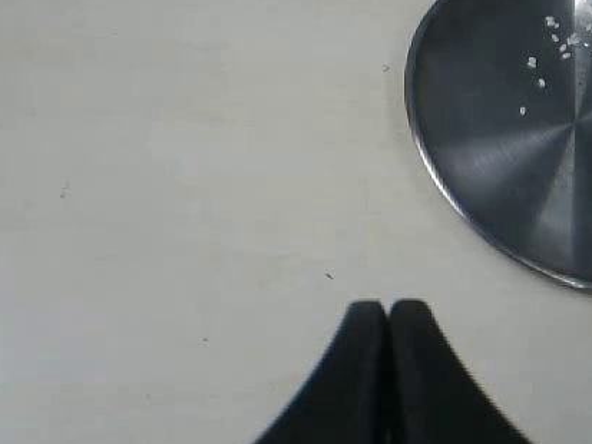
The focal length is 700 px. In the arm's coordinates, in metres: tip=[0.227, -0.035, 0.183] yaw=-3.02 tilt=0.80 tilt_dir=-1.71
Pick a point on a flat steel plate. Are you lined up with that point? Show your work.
Flat steel plate: at (582, 129)
Spot straight below the gripper: (263, 422)
Offset right in the image ~ 0.164 m
Offset up in the image ~ 0.152 m
Image right, in the arm's axes = (cos(yaw), sin(yaw)) = (cos(-3.02), sin(-3.02)) = (-0.993, -0.121)
Image up, in the arm's axes = (-sin(yaw), cos(yaw)) = (0.121, -0.993)
Move = offset right * image right + offset up * image up = 0.164 * (-0.993, -0.121) + 0.152 * (0.121, -0.993) = (-0.144, -0.171) m
Target = tip + move = (0.227, -0.035) + (-0.144, -0.171) = (0.083, -0.206) m
Length of the move = sqrt((-0.144)**2 + (-0.171)**2) = 0.224 m
Lined up (within 0.02 m)? 0.224 >= 0.02, so no
